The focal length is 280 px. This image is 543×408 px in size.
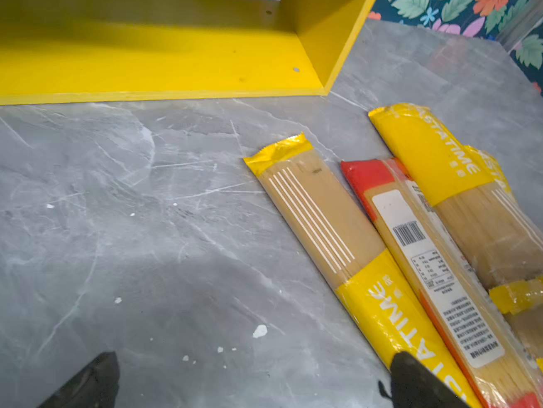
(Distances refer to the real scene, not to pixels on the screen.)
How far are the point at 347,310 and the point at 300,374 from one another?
6.9cm

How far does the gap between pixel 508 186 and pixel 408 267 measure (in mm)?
222

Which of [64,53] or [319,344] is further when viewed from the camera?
[64,53]

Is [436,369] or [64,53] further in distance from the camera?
[64,53]

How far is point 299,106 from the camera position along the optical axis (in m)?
0.389

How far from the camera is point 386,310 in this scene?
247mm

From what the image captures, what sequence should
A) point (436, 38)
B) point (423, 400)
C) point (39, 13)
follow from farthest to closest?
1. point (436, 38)
2. point (39, 13)
3. point (423, 400)

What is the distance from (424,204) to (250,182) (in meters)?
0.196

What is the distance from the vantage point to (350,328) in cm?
26.0

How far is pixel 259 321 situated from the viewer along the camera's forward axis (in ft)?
0.791

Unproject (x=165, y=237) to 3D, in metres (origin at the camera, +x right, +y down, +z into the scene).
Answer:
(-0.100, 0.029, 0.254)

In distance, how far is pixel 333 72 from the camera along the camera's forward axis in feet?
1.256

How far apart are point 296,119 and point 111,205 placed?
9.61 inches

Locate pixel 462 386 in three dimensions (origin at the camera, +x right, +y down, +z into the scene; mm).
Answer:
(154, 138, 231)

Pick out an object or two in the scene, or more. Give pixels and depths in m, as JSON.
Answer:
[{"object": "PASTATIME bag", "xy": [360, 275], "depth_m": 0.257}]

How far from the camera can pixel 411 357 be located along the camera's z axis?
0.093m

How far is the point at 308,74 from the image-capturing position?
407 mm

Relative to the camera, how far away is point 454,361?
9.50 inches
